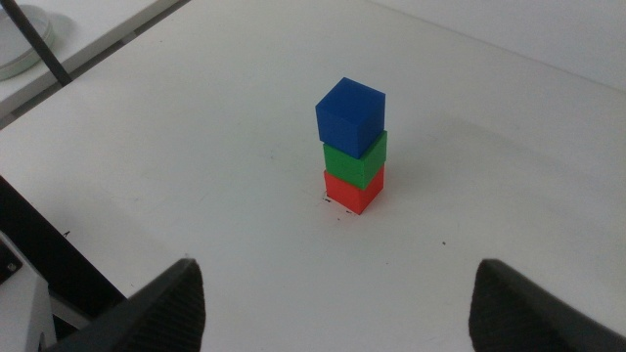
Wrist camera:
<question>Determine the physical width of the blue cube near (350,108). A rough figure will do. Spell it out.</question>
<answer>Seven centimetres</answer>
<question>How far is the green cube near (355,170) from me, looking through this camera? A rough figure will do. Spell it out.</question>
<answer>Forty-six centimetres</answer>
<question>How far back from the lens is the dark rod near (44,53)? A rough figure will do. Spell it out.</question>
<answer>Sixty-seven centimetres</answer>
